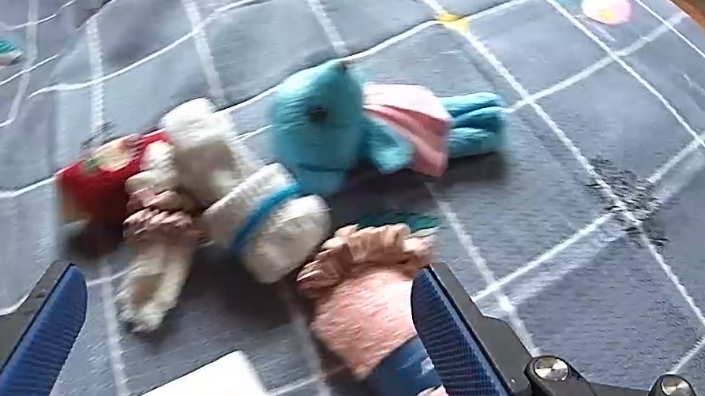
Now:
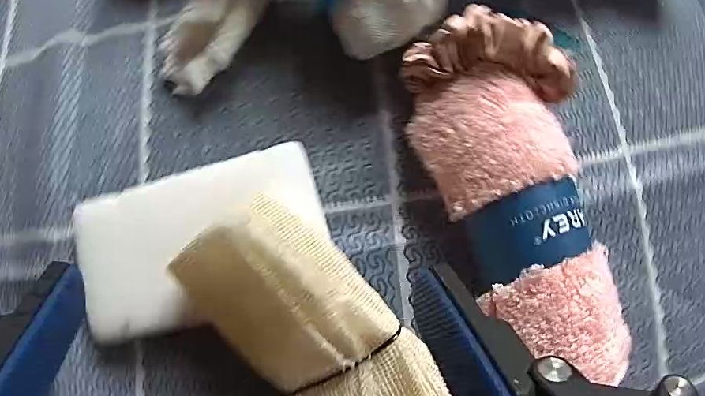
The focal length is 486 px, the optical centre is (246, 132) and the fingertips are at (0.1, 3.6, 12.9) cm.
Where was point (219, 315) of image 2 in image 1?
out of view
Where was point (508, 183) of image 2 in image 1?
[393, 342]
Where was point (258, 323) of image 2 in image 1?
out of view
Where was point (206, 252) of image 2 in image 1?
out of view
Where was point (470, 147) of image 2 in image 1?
[359, 327]
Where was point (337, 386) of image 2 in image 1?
out of view
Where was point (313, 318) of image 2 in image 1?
out of view
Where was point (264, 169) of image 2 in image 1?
[217, 374]
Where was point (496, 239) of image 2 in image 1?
[393, 382]
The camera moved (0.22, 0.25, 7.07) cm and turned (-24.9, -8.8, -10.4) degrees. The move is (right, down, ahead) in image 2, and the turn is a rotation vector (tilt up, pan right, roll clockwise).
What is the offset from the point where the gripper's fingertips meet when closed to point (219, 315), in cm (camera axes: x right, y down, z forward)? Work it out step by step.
In image 1: out of view, so can't triangulate
Depth by eye ≈ 14.5 cm
Right of the camera ≈ -0.8 cm
Down from the camera ≈ 5.7 cm
Offset = (right, down, depth) - fingertips = (-0.8, 5.7, 14.5) - (0.1, 3.6, 12.9) = (-0.9, 2.1, 1.6) cm
Between the fingers? no
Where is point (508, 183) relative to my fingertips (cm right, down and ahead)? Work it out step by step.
In image 1: (393, 342)
Lens distortion: too large to triangulate
Depth by eye ≈ 13.8 cm
Right of the camera ≈ 8.4 cm
Down from the camera ≈ 1.6 cm
Offset = (right, down, depth) - fingertips = (8.4, 1.6, 13.8) - (0.1, 3.6, 12.9) = (8.3, -2.0, 0.9) cm
Between the fingers? no
